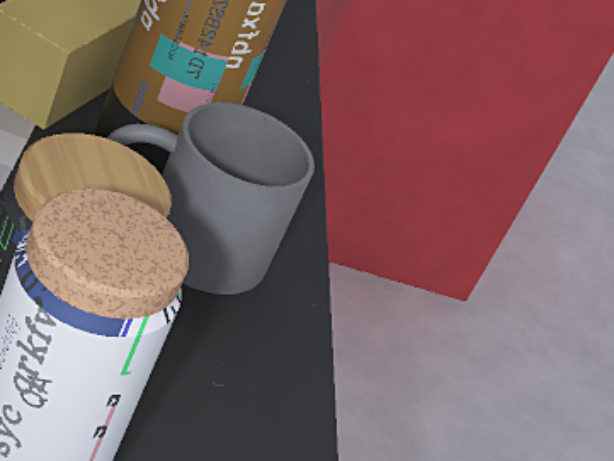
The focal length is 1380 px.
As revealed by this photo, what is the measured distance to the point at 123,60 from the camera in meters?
0.793

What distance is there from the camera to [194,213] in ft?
2.399

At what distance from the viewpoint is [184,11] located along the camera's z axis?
0.746 m

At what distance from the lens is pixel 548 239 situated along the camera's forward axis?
2547 mm

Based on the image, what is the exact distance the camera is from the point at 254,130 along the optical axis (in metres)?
0.779

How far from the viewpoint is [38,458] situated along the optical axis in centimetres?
55.5

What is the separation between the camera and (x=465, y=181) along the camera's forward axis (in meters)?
2.139
